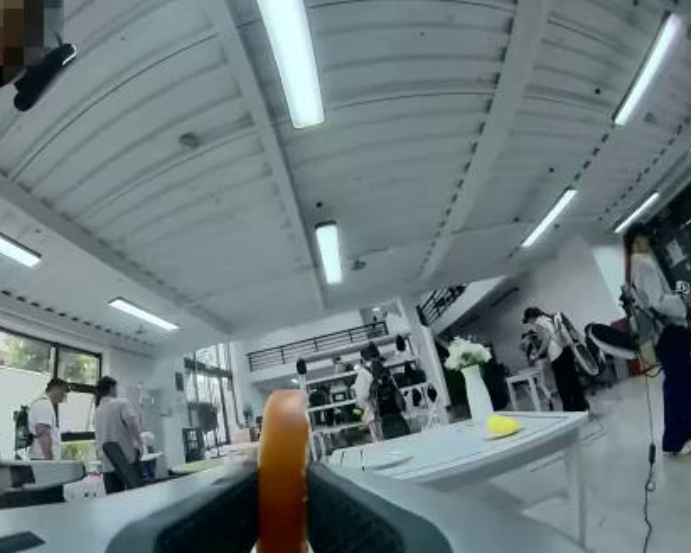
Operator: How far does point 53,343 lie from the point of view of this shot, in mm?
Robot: The camera is 2242 millimeters from point 53,343.
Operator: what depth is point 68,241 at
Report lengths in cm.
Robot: Maybe 151.2 centimeters.
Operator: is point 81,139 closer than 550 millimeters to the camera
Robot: No.
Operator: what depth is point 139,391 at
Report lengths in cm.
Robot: 309.9 centimeters.
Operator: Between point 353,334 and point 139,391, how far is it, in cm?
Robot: roughly 449.9 centimeters
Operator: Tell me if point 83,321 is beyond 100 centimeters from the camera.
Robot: Yes.
